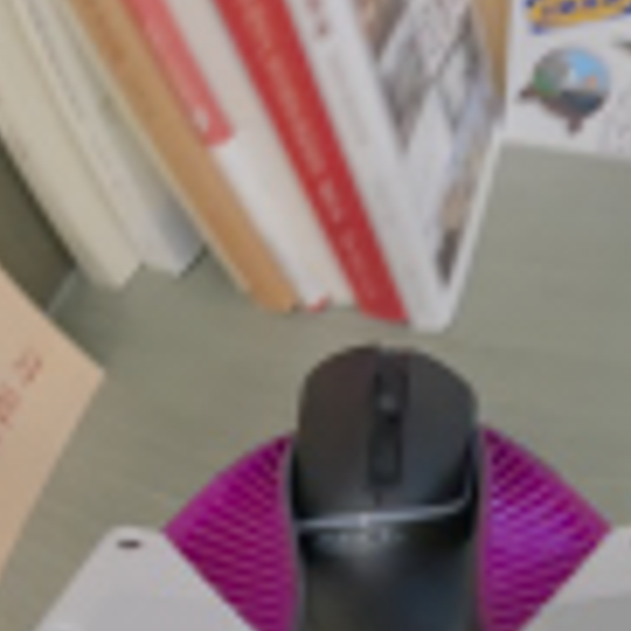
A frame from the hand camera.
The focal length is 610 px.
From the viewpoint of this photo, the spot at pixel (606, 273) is 29.9 cm away.
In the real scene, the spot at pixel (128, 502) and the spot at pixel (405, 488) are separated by 19.3 cm, point to point.
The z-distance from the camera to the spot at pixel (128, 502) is 27.2 cm.
